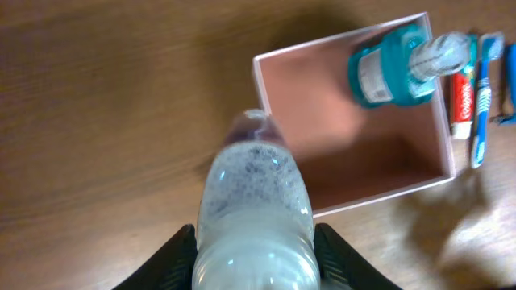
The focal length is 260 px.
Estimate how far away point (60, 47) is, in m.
0.366
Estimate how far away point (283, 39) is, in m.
0.371
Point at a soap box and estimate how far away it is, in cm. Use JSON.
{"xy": [373, 155], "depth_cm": 38.8}
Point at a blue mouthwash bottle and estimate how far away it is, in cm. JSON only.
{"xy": [395, 68], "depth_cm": 25.2}
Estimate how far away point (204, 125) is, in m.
0.382
